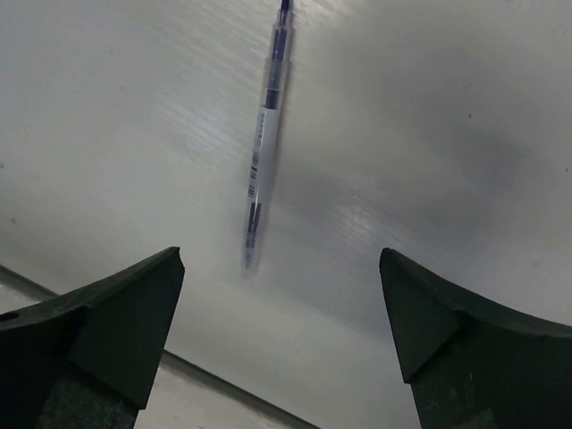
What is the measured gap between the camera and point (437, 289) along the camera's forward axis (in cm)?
9.7

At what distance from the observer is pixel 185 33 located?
15.7 centimetres

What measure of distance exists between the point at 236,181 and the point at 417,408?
0.426ft

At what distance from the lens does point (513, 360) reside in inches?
2.32

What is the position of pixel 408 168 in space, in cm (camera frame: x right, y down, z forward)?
(5.5, -2.1, 16.7)

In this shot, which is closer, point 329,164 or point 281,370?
point 329,164

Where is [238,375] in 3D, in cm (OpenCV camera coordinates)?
(-4.1, 12.1, 25.8)

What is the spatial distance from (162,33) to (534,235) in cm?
20.2

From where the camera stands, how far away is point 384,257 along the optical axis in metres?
0.144

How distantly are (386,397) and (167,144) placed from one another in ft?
0.714

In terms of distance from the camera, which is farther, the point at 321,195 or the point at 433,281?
the point at 321,195

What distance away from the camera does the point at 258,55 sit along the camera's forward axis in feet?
0.512

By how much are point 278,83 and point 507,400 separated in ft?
0.462

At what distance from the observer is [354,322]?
0.216 metres

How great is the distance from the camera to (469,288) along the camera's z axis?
19.1 centimetres

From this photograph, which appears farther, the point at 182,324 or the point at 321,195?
the point at 182,324

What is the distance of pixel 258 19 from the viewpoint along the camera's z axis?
0.149 metres

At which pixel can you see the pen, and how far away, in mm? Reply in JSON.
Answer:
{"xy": [264, 143], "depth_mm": 173}
